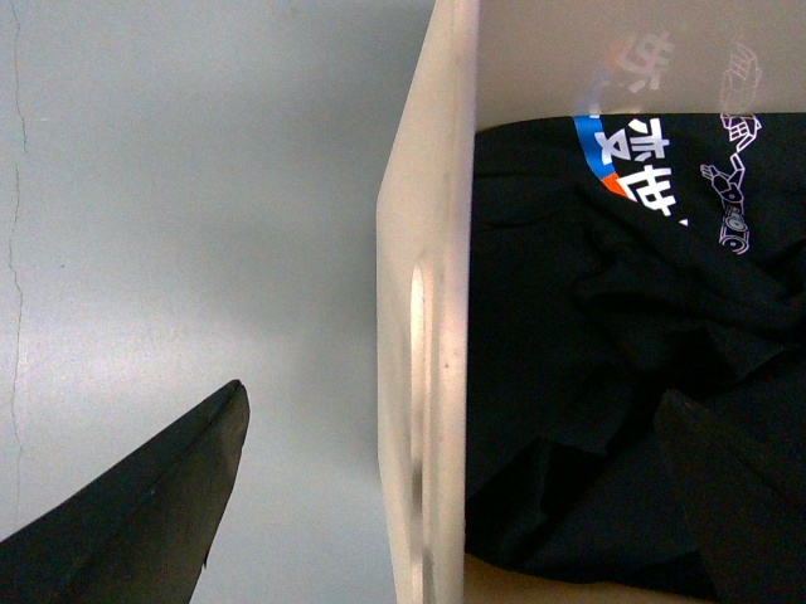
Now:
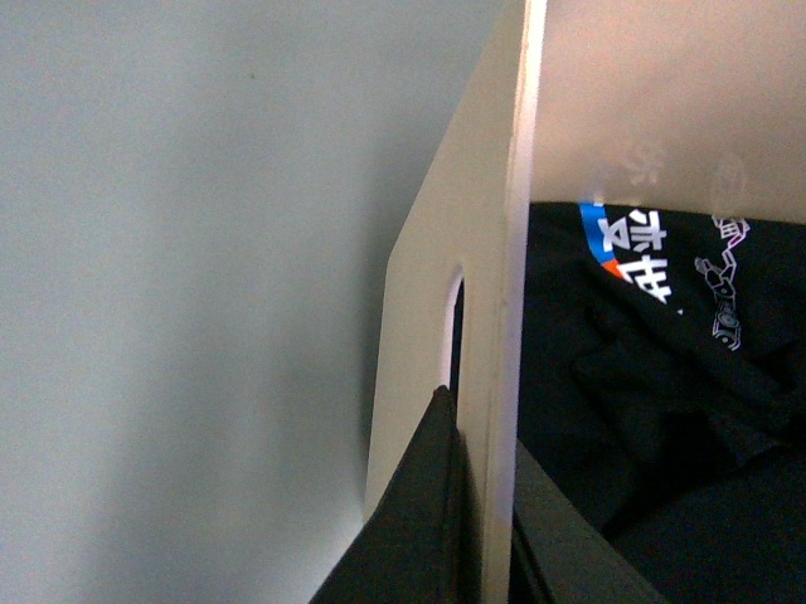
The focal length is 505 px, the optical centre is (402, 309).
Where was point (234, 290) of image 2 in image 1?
[204, 142]
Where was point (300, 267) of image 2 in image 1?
[282, 104]
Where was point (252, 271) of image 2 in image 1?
[222, 115]
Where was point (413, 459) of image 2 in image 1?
on the gripper
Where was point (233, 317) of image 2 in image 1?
[210, 178]
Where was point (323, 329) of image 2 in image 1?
[321, 182]
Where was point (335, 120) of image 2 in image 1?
out of view
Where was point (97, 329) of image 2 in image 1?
[44, 208]
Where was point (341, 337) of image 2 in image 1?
[346, 191]
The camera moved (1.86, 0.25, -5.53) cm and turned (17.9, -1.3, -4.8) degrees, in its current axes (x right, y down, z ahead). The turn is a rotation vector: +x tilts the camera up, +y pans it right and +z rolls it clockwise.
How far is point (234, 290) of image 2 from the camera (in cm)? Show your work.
Match in image 1: (204, 142)
Lens distortion: small
Corrected for the turn = (204, 142) rotated by (-17.9, 1.3, 4.8) degrees = (235, 292)
Disparity in y = 292 - 290 = 2 px, too small to triangulate
Depth ≈ 35.5 cm
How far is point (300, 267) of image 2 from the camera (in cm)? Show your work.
Match in image 1: (282, 104)
Lens distortion: small
Corrected for the turn = (282, 104) rotated by (-17.9, 1.3, 4.8) degrees = (312, 264)
Disparity in x = 312 - 300 = 12 px
Pixels from centre = 312 - 402 = -90 px
Depth = (focal length × move right - pixels from centre × move ahead) / disparity = (505 × 1.86 - (-90) × (-5.53)) / 12 = (939.3 - 497.7) / 12 = 441.6 / 12 = 36.8 cm
